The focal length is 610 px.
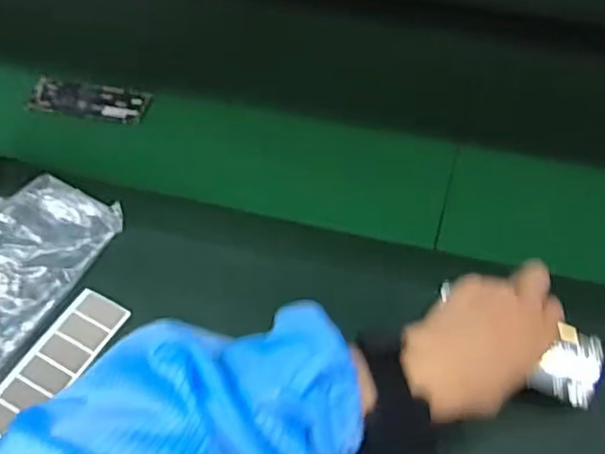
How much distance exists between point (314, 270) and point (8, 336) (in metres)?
0.26

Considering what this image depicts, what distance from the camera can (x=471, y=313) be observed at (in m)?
0.34

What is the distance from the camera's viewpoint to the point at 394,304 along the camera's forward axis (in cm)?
53.7

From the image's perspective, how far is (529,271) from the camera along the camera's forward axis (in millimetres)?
389

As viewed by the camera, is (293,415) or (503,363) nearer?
(293,415)

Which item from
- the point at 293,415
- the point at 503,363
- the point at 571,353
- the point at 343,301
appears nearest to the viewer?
the point at 293,415

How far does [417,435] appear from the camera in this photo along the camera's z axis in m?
0.43

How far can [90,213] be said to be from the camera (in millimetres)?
586

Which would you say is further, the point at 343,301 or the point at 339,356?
the point at 343,301

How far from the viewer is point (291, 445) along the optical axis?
0.27 meters

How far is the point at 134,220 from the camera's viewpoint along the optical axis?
1.909ft

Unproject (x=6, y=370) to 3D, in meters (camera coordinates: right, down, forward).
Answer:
(-0.232, 0.119, 0.512)

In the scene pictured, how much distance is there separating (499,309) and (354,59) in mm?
493

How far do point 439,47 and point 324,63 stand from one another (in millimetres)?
139

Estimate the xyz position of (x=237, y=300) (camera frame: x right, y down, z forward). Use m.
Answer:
(-0.055, 0.070, 0.560)

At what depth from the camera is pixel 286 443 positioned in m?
0.27

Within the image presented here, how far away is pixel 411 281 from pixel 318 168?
0.28 metres

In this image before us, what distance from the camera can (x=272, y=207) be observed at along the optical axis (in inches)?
30.44

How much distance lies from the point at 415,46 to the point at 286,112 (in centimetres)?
17.3

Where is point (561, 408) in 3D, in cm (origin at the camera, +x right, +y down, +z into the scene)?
(19.7, 13.7, 42.3)

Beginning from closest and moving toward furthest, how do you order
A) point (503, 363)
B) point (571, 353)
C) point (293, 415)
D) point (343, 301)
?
1. point (293, 415)
2. point (503, 363)
3. point (571, 353)
4. point (343, 301)

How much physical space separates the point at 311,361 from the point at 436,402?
70 mm
